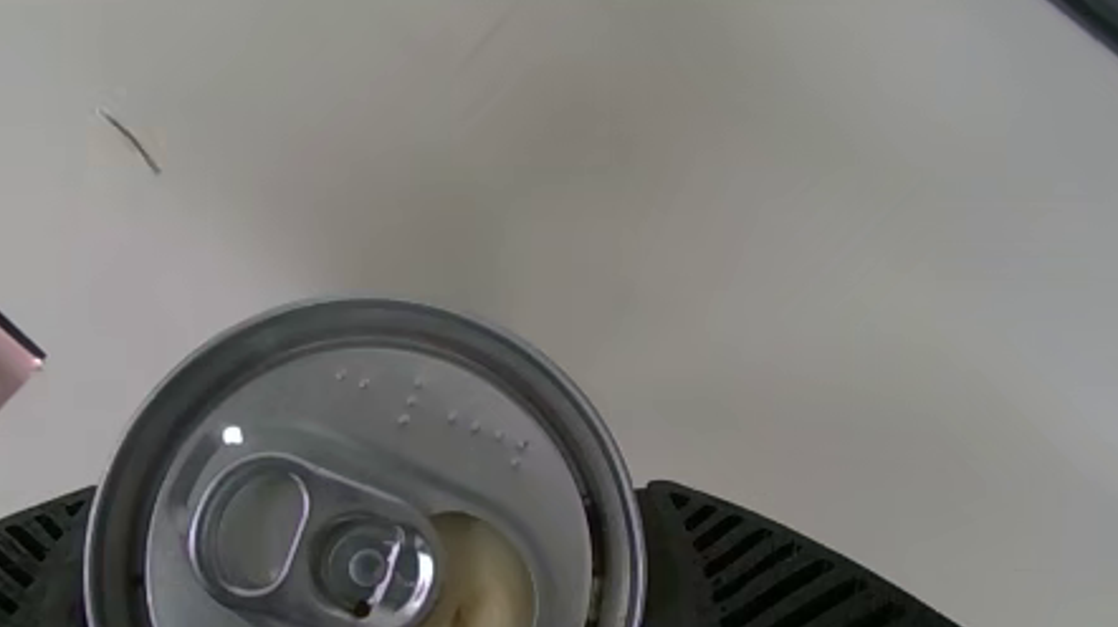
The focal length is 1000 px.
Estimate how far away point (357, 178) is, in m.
0.257
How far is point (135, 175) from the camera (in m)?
0.255
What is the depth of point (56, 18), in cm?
25.7
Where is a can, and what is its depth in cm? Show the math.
Pixel: (368, 562)
Endpoints: (87, 576), (643, 576)
Apparent size = 643 - 87 = 556 px
Actual size: about 5.4 cm
Distance = focal length * actual size / apparent size = 1000 * 5.4 / 556 = 9.7 cm
